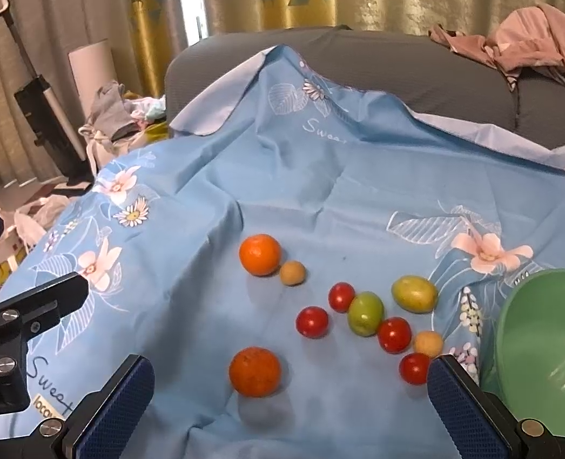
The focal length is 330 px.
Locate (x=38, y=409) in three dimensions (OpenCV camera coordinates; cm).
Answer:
(-24.4, 16.9, 22.6)

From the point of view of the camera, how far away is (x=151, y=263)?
14.87 inches

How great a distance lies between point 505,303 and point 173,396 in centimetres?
27.9

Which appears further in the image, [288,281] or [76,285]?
[288,281]

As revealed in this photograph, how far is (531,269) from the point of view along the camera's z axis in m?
0.316

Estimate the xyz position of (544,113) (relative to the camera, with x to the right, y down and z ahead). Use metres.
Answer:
(0.497, -0.241, 0.466)

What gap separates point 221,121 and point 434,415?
0.653 m

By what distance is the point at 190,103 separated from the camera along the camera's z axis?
67.1cm

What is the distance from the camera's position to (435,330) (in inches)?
10.98

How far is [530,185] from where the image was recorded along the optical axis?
1.480ft

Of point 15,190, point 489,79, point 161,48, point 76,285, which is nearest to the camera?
point 76,285

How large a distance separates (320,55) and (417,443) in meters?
0.633

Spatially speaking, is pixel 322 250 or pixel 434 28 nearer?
pixel 322 250

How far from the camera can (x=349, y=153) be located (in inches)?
21.94

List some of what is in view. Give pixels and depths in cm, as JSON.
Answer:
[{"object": "upright vacuum cleaner", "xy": [34, 107], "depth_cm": 100.5}, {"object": "grey sofa", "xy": [402, 59], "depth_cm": 55.3}]

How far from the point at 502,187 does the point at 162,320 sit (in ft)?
1.690

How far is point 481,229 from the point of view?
0.360 metres

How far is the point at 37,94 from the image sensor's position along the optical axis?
99.0 centimetres
